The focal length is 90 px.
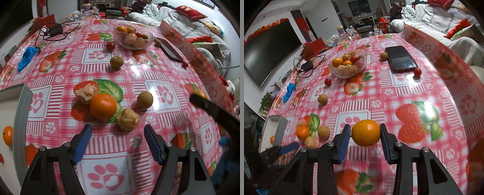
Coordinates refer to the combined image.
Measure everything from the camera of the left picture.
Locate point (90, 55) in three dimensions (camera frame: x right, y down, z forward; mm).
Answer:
(-63, -109, 190)

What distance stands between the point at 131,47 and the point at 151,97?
0.16 meters

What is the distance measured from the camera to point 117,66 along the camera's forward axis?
16.8 centimetres

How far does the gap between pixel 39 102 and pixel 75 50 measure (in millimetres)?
159

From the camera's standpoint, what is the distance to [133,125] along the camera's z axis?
0.11m

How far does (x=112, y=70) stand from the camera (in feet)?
0.57

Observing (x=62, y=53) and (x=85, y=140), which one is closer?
(x=85, y=140)

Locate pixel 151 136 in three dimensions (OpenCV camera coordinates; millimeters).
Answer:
(36, 37, 89)

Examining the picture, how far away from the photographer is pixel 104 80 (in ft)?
0.52

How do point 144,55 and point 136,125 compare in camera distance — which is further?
point 144,55

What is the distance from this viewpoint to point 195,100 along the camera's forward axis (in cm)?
10.6

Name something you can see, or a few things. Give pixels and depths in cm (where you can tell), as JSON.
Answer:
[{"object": "grey-rimmed white tray", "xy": [22, 112]}, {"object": "blue cloth", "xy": [26, 55]}, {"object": "cherry tomato", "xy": [110, 46], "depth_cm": 19.3}, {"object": "orange", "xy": [7, 135]}, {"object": "brown round fruit", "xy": [144, 99], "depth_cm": 12.8}]

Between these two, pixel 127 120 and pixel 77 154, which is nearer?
pixel 77 154

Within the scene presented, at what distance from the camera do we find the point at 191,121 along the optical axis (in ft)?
0.47

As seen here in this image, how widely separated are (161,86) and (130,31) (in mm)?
188

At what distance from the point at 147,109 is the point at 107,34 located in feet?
0.95

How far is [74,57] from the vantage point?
0.595 ft

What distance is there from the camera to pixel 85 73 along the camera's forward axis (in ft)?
0.53
